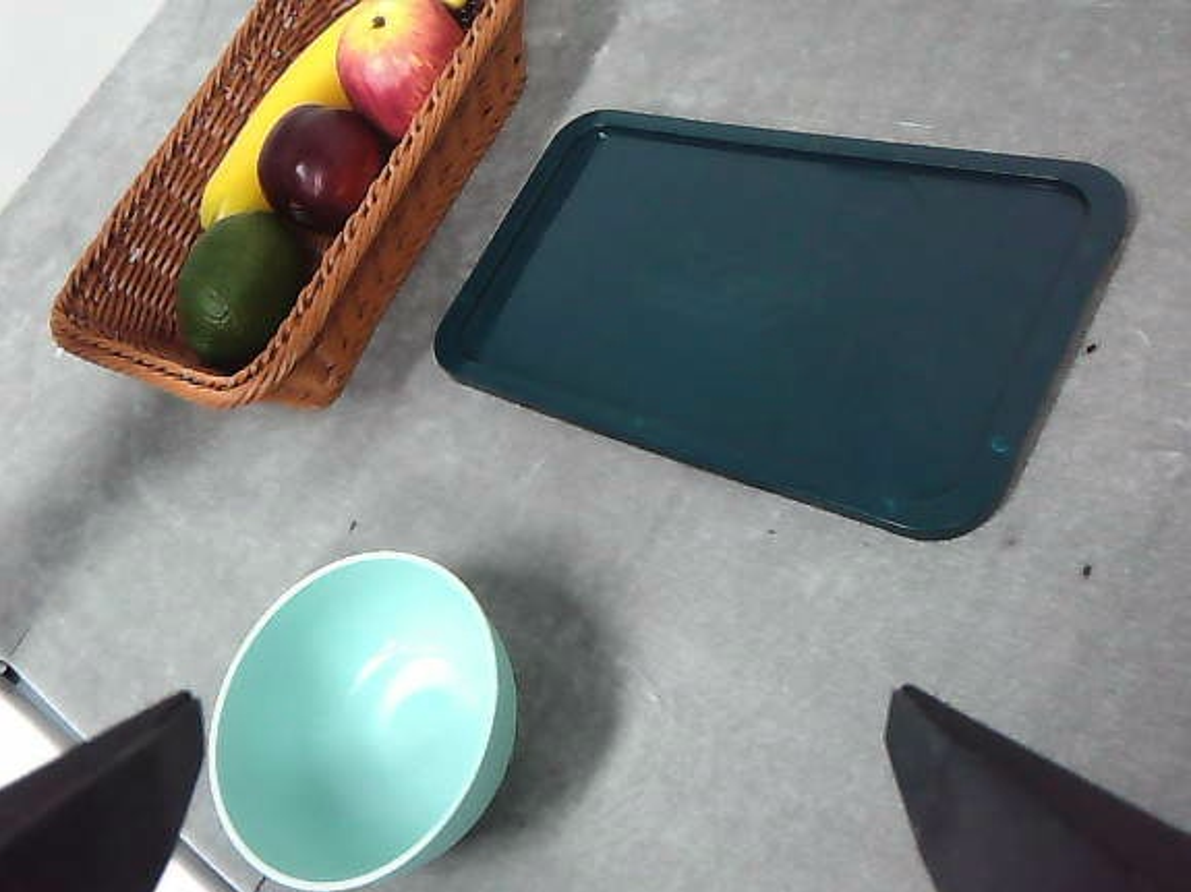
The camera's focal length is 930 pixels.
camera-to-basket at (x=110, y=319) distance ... 53.1 centimetres
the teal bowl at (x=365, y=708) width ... 11.6 centimetres
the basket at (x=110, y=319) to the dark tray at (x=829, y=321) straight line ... 39.3 centimetres
